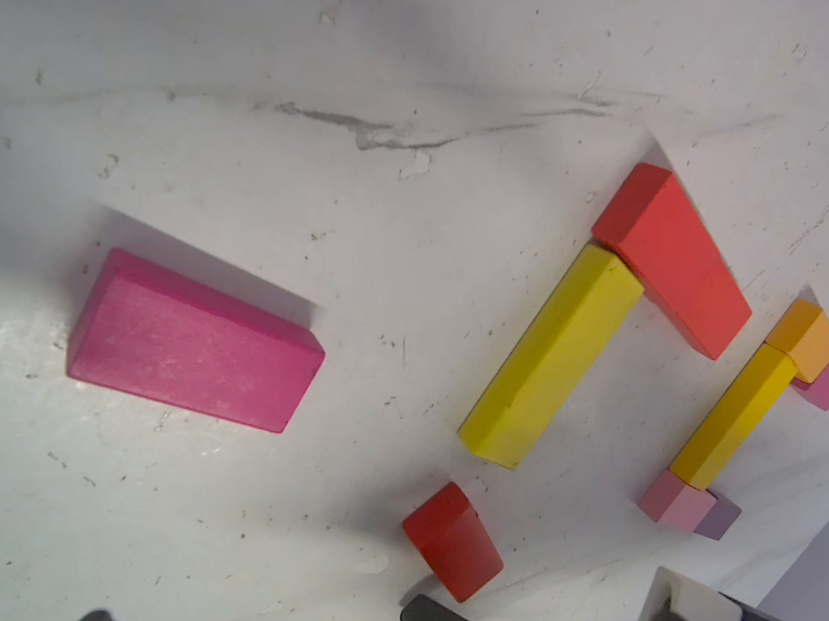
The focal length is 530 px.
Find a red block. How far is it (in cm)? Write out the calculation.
Pixel: (652, 227)
Edge pixels: (646, 288), (708, 233)
Span in pixels = √((708 − 646)² + (288 − 233)²) = 83 px
Actual span ≈ 3.3 cm
Distance from the camera = focal length × actual span ÷ span in pixels = 530 × 3.3 ÷ 83 = 21.1 cm
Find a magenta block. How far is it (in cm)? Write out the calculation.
Pixel: (168, 341)
Edge pixels: (84, 308), (301, 400)
Span in pixels = √((301 − 84)² + (400 − 308)²) = 236 px
Actual span ≈ 6.0 cm
Distance from the camera = focal length × actual span ÷ span in pixels = 530 × 6.0 ÷ 236 = 13.5 cm
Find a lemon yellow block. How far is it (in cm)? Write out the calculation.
Pixel: (559, 347)
Edge pixels: (481, 457), (620, 260)
Span in pixels = √((620 − 481)² + (457 − 260)²) = 241 px
Actual span ≈ 8.9 cm
Distance from the camera = focal length × actual span ÷ span in pixels = 530 × 8.9 ÷ 241 = 19.6 cm
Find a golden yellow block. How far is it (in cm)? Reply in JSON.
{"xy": [803, 335], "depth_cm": 30.2}
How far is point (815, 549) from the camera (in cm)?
63.8
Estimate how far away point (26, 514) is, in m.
0.15
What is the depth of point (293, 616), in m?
0.23
